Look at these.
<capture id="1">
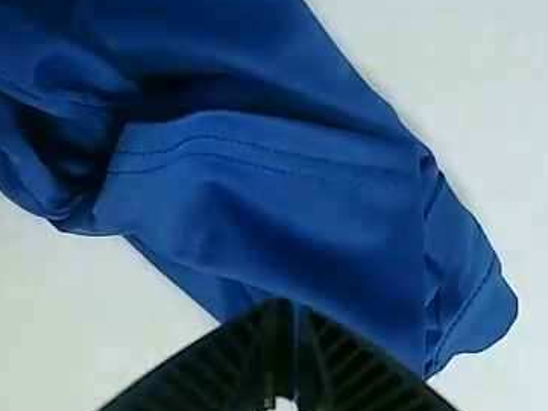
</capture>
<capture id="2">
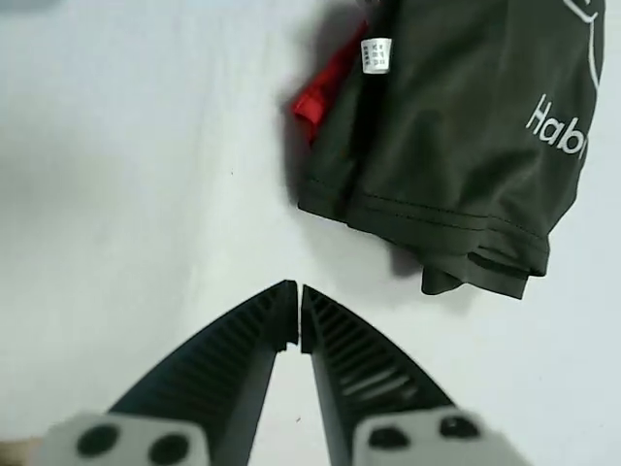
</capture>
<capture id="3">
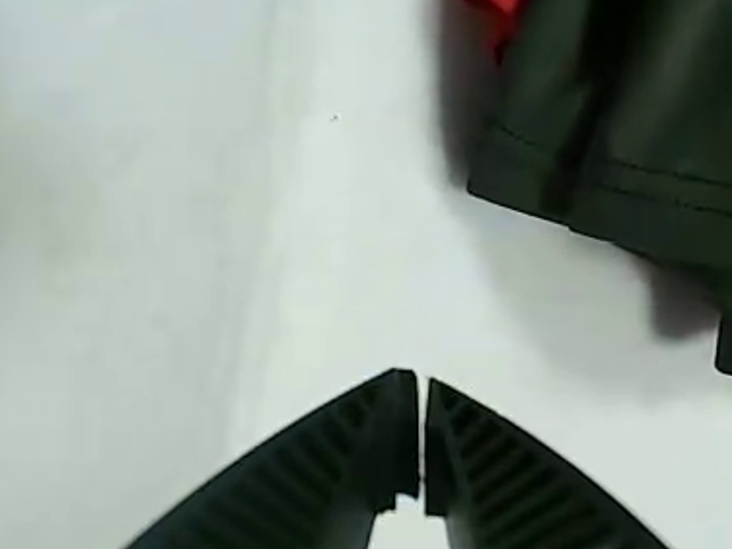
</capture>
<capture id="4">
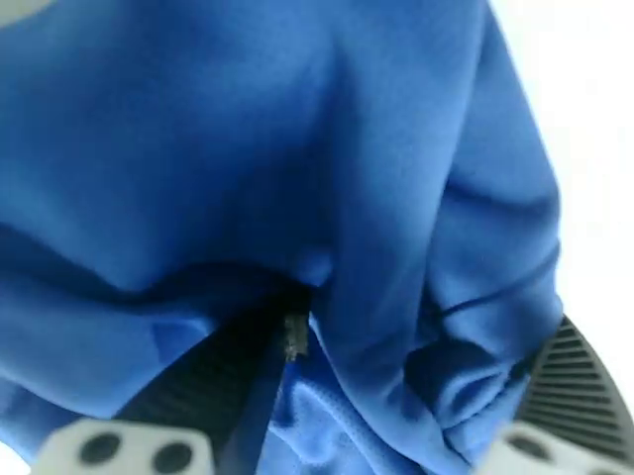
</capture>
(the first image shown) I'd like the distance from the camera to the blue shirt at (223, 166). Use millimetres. Approx. 246 mm.
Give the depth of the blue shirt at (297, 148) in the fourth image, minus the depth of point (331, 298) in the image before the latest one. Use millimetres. -101 mm.
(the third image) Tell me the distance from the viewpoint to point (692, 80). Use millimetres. Approx. 180 mm.
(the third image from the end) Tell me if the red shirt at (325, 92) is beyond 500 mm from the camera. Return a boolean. False
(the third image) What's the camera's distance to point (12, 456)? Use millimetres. Approx. 180 mm.
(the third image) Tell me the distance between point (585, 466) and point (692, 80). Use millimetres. Approx. 105 mm.
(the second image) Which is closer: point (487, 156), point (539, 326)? Point (487, 156).
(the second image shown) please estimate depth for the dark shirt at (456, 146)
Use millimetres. Approx. 196 mm.
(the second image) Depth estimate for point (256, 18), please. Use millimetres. Approx. 210 mm.
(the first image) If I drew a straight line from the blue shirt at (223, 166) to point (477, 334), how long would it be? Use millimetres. Approx. 126 mm.
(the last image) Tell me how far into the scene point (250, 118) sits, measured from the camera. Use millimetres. Approx. 98 mm.
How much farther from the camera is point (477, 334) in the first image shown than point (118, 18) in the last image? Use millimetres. 193 mm.
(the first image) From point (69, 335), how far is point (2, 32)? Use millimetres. Approx. 106 mm.
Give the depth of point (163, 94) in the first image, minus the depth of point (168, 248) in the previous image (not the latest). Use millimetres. 57 mm.
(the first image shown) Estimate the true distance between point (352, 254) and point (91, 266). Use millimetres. Approx. 96 mm.
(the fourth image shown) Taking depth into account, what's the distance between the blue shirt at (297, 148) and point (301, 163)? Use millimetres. Approx. 4 mm.
